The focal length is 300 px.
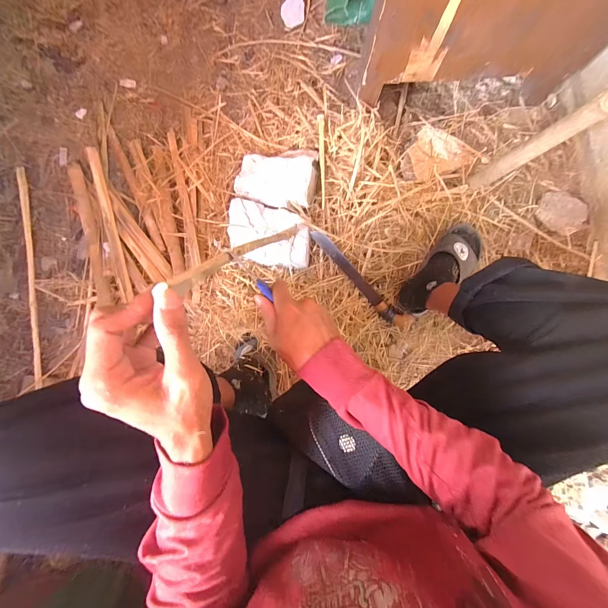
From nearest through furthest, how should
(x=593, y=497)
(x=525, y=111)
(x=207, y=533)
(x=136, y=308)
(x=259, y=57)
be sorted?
(x=136, y=308) < (x=207, y=533) < (x=593, y=497) < (x=525, y=111) < (x=259, y=57)

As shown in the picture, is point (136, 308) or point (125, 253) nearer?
point (136, 308)

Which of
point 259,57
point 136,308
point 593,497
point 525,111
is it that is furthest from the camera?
point 259,57

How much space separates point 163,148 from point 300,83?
420mm

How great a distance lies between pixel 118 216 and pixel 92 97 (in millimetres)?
403

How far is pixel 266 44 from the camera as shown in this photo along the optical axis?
852 mm

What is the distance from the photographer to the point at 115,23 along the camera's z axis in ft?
2.91

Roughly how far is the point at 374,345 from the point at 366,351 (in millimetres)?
26

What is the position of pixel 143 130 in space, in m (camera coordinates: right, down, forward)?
(-0.458, -0.494, 0.842)

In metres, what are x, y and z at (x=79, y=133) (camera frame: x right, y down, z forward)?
(-0.638, -0.485, 0.842)

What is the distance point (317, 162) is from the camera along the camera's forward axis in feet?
2.39

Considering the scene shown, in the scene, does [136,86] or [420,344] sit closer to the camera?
[420,344]

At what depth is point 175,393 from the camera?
7.96 inches

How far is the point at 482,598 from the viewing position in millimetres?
203

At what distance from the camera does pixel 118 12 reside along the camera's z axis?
2.918 feet

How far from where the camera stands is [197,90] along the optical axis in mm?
850

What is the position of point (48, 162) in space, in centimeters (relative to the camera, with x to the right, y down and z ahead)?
(-72.7, -40.4, 84.1)

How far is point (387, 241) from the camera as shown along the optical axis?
733 millimetres

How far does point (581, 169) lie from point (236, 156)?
888 millimetres

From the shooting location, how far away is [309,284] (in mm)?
725

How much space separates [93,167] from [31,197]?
0.22m

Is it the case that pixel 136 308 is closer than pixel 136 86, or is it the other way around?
pixel 136 308

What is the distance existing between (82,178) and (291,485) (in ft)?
3.06
